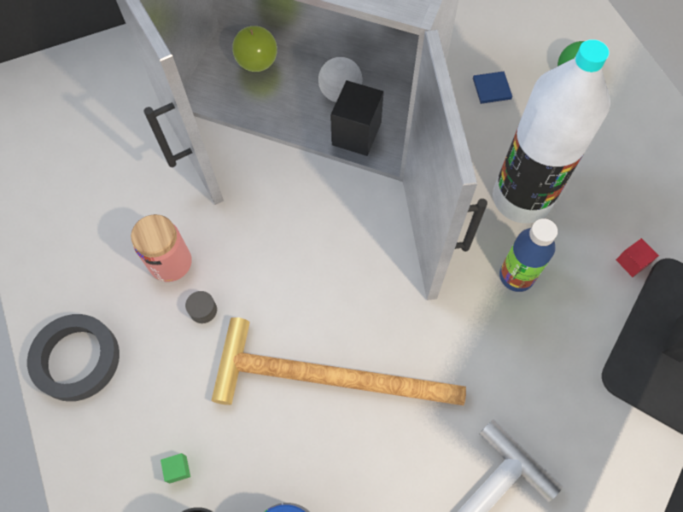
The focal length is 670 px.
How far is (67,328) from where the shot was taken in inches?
34.69

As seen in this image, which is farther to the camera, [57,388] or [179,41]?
[179,41]

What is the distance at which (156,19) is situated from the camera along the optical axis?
906 mm

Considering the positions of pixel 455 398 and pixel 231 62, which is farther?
pixel 231 62

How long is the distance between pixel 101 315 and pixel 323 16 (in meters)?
0.535

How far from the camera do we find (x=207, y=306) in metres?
0.886

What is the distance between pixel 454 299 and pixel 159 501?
457 millimetres

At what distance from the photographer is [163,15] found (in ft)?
3.017

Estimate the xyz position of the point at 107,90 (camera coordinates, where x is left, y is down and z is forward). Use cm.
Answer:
(37.1, -26.3, 106.2)

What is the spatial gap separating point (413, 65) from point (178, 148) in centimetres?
37.8

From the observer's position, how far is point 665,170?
993mm

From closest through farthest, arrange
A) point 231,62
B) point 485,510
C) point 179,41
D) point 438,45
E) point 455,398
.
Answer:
point 438,45 → point 485,510 → point 455,398 → point 179,41 → point 231,62

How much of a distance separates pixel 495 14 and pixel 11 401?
1313 mm

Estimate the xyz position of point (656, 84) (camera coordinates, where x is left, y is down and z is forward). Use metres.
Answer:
(-0.498, -0.271, 1.056)

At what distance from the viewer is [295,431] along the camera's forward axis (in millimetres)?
844

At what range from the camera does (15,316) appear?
909 millimetres

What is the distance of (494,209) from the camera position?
38.15 inches
